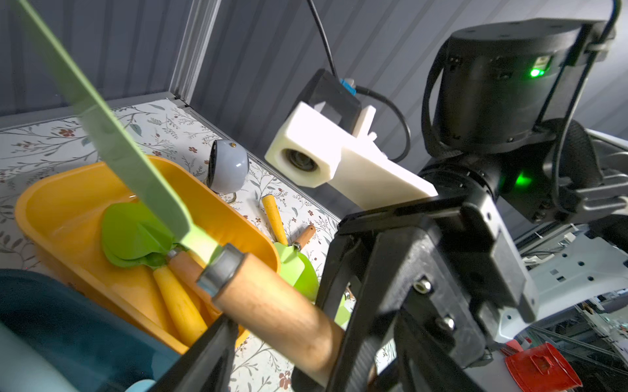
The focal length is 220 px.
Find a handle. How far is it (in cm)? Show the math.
Position in the image: (269, 202)
Endpoints: (266, 195), (283, 244)
Size in the image = √((283 − 266)² + (244 − 195)²) = 52 px
Actual size ≈ 9.4 cm
Distance = focal length × actual size ÷ size in the image = 220 × 9.4 ÷ 52 = 39.8 cm
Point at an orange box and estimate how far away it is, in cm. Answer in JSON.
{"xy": [60, 208], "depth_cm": 23.2}
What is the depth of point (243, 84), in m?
0.567
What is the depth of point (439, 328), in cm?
10.1
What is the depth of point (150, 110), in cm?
45.4
